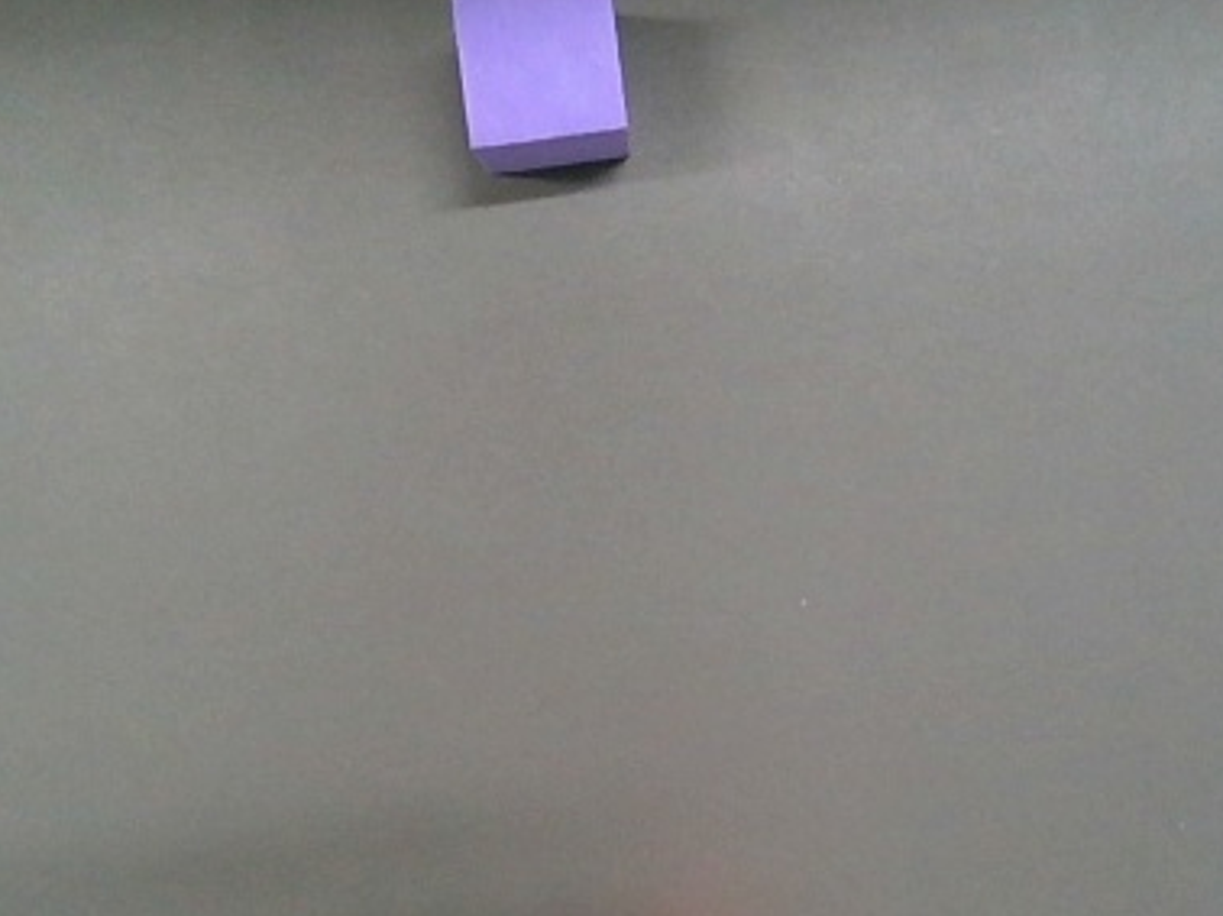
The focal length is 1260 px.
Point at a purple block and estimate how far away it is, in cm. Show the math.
Location: (541, 82)
Endpoints: (464, 82), (618, 62)
Span in the image = √((618 − 464)² + (82 − 62)²) = 155 px
True span ≈ 6.0 cm
Distance from the camera = focal length × true span / span in the image = 1260 × 6.0 / 155 = 48.8 cm
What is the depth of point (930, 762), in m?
0.573
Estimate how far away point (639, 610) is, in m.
0.566
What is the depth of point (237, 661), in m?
0.574
